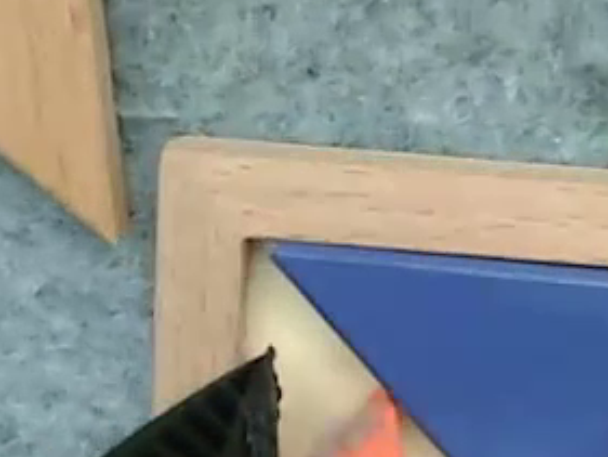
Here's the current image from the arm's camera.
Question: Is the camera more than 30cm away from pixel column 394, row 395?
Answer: No

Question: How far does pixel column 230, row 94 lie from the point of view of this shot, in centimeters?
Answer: The depth is 11.9cm.

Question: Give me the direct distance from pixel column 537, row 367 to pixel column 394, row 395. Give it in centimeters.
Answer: I get 1.8cm.

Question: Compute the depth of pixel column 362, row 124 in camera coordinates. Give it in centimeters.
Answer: Around 11.8cm.

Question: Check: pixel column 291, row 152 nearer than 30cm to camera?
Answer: Yes

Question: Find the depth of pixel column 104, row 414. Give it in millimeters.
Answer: I'd say 132mm.

